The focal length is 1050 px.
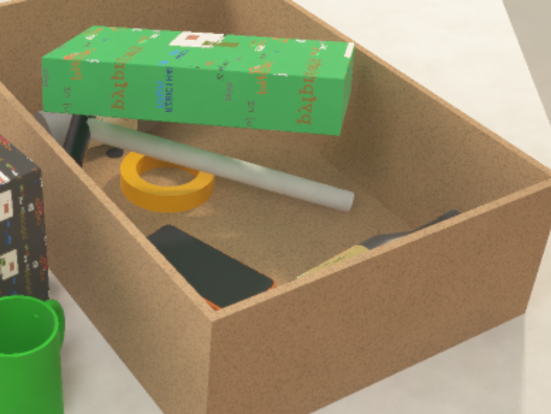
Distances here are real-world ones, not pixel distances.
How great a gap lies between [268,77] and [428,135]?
0.712ft

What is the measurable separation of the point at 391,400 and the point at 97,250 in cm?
31.4

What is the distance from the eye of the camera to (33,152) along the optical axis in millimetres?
1052

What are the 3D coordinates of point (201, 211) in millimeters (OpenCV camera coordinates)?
(-85, 6, 1221)

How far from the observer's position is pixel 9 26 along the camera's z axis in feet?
4.133

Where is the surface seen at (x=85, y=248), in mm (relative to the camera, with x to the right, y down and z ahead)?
(-184, 40, 1009)

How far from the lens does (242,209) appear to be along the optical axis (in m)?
1.232

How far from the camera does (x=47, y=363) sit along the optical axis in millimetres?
882

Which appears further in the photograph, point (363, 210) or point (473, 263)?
point (363, 210)

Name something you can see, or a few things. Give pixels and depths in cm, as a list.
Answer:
- phone (208,268): 112.6 cm
- hammer (199,160): 119.3 cm

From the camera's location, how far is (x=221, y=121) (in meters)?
1.054

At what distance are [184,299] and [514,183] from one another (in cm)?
39.2

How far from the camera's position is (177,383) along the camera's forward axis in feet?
3.013

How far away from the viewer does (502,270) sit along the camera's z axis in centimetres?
105.0

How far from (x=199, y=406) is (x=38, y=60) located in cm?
59.4

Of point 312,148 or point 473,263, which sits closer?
point 473,263

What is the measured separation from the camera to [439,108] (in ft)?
3.710
